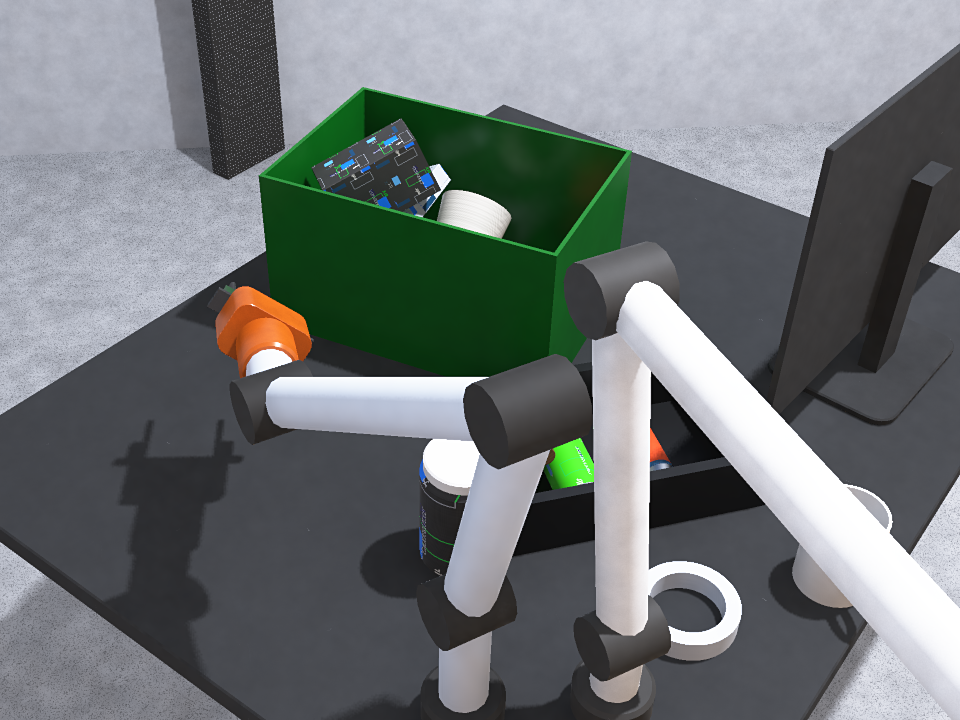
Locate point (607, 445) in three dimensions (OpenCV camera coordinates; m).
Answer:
(0.100, 0.067, 0.950)

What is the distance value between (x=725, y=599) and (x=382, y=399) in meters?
0.485

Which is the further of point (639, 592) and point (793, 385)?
point (793, 385)

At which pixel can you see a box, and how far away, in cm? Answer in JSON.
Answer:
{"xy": [380, 170], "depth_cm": 148.1}

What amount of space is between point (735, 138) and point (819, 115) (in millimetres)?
294

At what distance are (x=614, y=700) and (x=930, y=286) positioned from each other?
0.877 m

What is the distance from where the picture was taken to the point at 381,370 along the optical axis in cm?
150.8

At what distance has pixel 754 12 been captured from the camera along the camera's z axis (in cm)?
340.8

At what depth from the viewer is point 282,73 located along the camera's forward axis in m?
3.330

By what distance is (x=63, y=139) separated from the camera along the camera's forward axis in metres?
3.365

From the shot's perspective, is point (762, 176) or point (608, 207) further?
point (762, 176)

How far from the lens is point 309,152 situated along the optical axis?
152.7 cm

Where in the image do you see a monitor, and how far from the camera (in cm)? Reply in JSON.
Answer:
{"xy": [875, 255], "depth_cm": 138.2}

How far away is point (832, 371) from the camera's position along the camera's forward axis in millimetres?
1517

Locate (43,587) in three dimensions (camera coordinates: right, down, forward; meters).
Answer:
(-0.790, 0.412, 2.191)

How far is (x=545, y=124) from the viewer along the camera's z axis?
2017mm

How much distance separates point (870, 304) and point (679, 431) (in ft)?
0.919

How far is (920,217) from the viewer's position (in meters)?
1.374

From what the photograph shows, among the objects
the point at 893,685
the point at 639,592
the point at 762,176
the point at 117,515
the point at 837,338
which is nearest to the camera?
the point at 639,592
